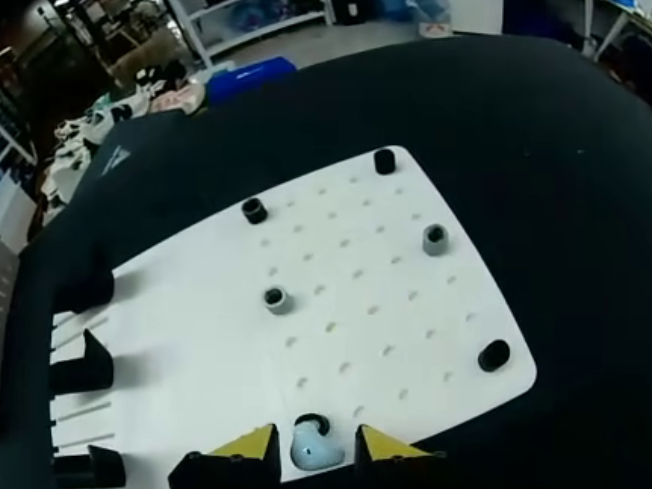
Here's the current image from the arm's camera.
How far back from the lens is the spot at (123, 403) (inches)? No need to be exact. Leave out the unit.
5
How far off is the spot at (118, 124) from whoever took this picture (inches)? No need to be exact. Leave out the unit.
25
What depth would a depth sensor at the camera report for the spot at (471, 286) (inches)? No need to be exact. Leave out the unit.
5
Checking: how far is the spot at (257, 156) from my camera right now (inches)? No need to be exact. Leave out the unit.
9
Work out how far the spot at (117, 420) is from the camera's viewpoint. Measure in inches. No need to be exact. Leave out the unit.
5
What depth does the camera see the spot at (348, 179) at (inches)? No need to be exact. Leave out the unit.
7
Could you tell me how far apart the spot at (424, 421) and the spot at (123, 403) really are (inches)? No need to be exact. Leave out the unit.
6
